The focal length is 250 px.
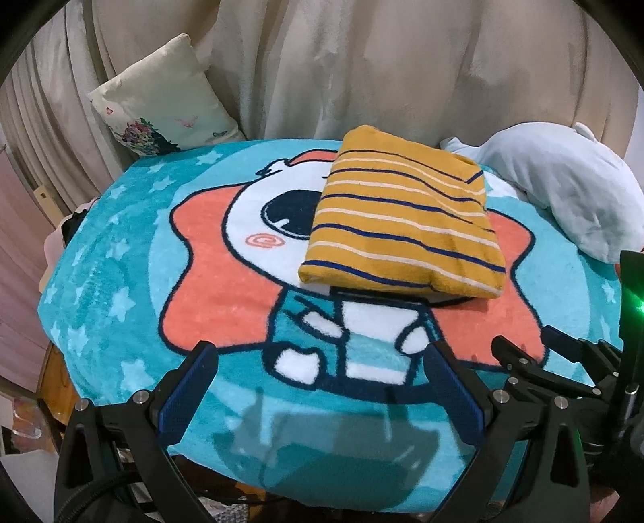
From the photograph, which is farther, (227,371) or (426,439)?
(227,371)

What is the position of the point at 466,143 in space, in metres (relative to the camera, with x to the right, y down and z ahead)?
(0.306, -0.267, 0.404)

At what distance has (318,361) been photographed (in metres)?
0.208

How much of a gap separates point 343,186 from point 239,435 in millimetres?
264

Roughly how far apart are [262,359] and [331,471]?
11.7 centimetres

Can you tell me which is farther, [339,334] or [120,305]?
[120,305]

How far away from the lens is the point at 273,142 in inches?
17.04

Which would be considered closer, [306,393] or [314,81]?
[306,393]

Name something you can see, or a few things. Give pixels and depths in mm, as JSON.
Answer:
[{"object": "teal cartoon blanket", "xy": [121, 258], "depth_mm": 293}, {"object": "cream cushion", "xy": [161, 101], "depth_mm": 303}, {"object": "beige curtain", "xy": [362, 60], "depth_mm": 301}]

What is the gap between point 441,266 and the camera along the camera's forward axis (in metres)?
0.203

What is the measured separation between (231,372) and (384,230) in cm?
19.3

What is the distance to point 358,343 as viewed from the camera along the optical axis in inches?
8.41

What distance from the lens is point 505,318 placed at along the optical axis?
0.698 feet

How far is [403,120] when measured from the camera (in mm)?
386

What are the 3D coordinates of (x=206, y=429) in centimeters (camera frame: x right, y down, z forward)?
(-10.1, 14.0, 16.9)

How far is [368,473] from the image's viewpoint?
0.482 ft

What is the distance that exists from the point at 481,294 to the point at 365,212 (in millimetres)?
140

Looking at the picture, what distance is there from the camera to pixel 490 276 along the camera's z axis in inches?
7.63
